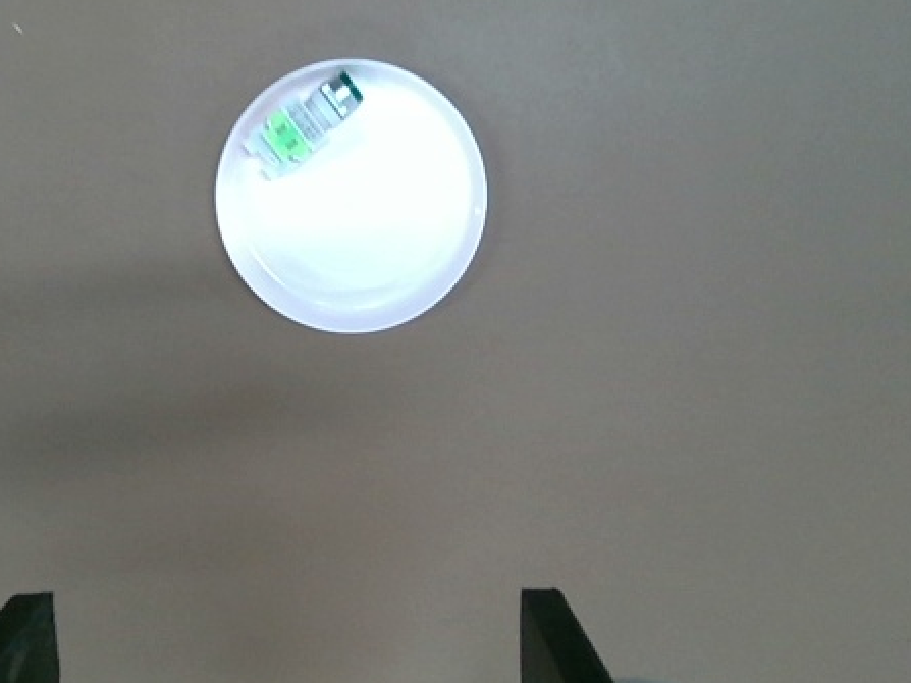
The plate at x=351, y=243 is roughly 18.3 centimeters across.
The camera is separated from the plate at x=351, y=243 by 55.1 centimeters.
